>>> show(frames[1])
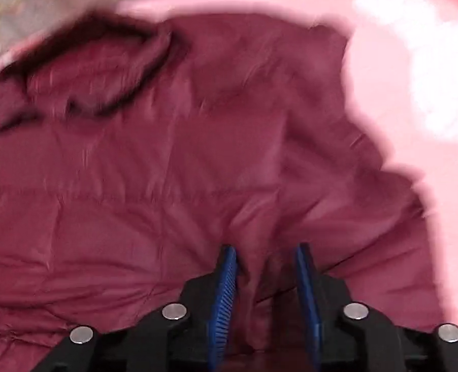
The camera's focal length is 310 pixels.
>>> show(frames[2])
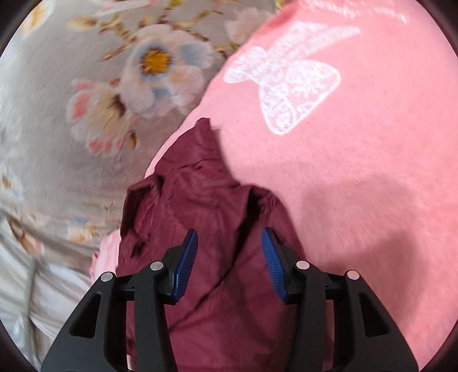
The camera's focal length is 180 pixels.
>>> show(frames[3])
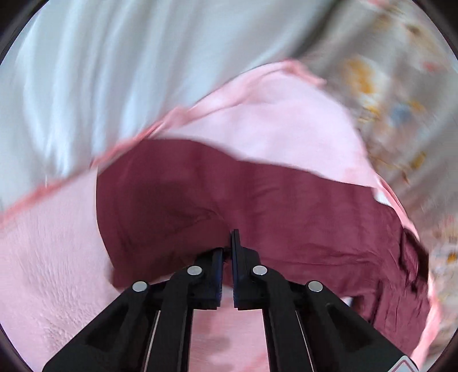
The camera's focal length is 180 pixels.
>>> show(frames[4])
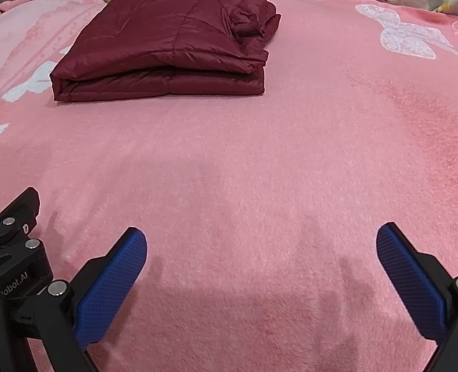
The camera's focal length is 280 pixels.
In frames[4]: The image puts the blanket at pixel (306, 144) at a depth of 21.5 centimeters.
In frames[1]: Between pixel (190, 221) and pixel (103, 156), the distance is 8.3 centimeters.
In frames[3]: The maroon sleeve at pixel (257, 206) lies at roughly 18.4 centimeters from the camera.
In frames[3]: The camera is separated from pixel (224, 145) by 21.0 centimeters.
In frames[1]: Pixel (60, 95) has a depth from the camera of 27.1 centimeters.
